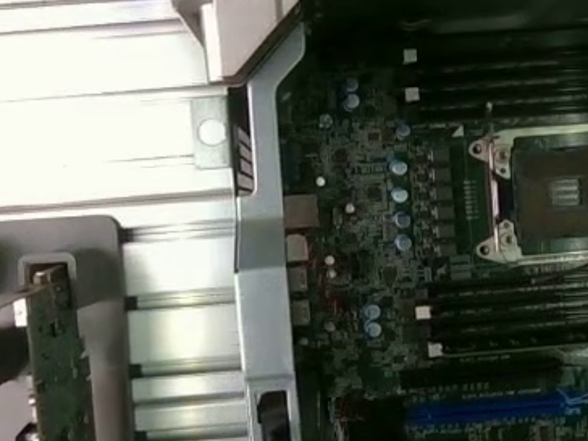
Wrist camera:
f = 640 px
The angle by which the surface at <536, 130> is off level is 3 deg.
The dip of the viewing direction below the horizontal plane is 86 deg.
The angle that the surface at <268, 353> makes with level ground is 1 deg.
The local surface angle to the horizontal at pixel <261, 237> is 45 deg.
